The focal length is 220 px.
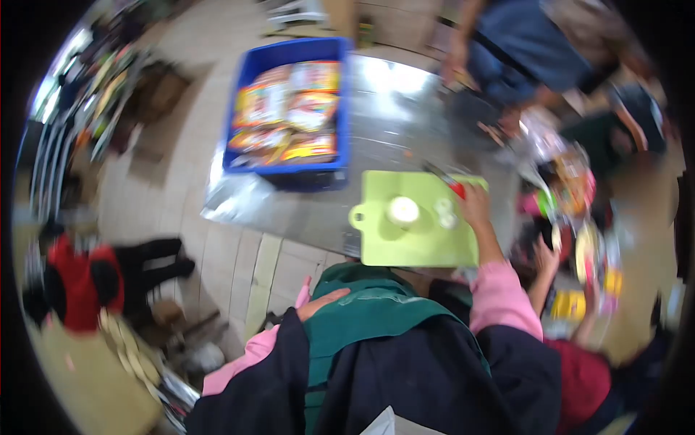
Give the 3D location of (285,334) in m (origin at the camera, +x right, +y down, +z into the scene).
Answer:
(-0.086, 0.139, 0.255)

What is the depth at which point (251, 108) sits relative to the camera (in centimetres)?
46.8

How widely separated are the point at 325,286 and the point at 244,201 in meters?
0.345

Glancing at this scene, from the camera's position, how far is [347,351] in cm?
19.9

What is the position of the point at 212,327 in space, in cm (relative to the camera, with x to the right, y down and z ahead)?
(-108.1, 78.1, 134.5)

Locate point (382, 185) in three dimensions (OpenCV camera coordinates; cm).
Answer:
(7.7, -10.2, 54.1)

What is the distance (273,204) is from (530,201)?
834 millimetres

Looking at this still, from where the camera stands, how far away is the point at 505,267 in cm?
34.7

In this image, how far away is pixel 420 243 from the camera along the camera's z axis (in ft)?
1.735

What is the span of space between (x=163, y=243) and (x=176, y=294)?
1.387ft

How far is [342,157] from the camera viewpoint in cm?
45.4

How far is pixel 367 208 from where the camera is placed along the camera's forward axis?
55.0 centimetres

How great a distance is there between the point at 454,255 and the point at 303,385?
476 mm

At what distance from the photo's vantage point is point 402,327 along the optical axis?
21.2 centimetres

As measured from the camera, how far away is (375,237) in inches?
21.46

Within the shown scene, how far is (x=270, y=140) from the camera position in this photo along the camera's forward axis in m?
0.469

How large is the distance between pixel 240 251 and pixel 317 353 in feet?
4.242

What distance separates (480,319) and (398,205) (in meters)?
0.313
